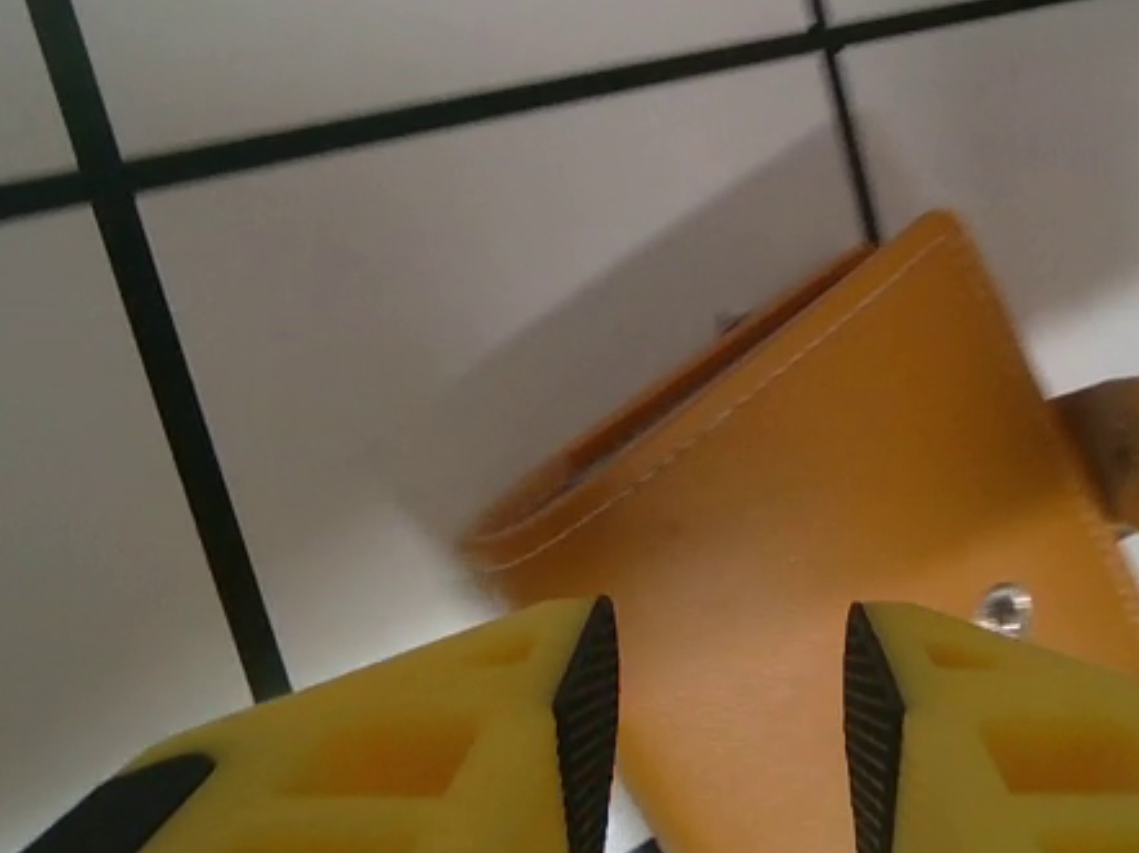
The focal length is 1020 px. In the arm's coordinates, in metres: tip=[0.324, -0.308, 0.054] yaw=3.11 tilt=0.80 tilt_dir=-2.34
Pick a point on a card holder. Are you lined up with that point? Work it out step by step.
Card holder: at (851, 506)
Spot straight below the gripper: (598, 598)
Error right in the picture ≈ 0.033 m
Error up in the picture ≈ 0.008 m
Picture right, in the arm's axes = (cos(yaw), sin(yaw)) = (cos(3.11), sin(3.11)) = (-1.000, 0.032)
Picture up, in the arm's axes = (-sin(yaw), cos(yaw)) = (-0.032, -1.000)
Move = error right * picture right + error up * picture up = 0.033 * (-1.000, 0.032) + 0.008 * (-0.032, -1.000) = (-0.033, -0.007) m
New position = tip + move = (0.324, -0.308) + (-0.033, -0.007) = (0.291, -0.315) m
Length of the move = sqrt((-0.033)^2 + (-0.007)^2) = 0.034 m
Lined up (within 0.02 m)? 0.034 >= 0.02, so no
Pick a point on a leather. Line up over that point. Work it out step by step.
Leather: at (722, 720)
Spot straight below the gripper: (598, 598)
Error right in the picture ≈ 0.018 m
Error up in the picture ≈ -0.017 m
Picture right, in the arm's axes = (cos(yaw), sin(yaw)) = (cos(3.11), sin(3.11)) = (-1.000, 0.032)
Picture up, in the arm's axes = (-sin(yaw), cos(yaw)) = (-0.032, -1.000)
Move = error right * picture right + error up * picture up = 0.018 * (-1.000, 0.032) + (-0.017) * (-0.032, -1.000) = (-0.017, 0.018) m
New position = tip + move = (0.324, -0.308) + (-0.017, 0.018) = (0.307, -0.290) m
Length of the move = sqrt((-0.017)^2 + 0.018^2) = 0.025 m
Lined up to begin with (within 0.02 m)? 0.025 >= 0.02, so no
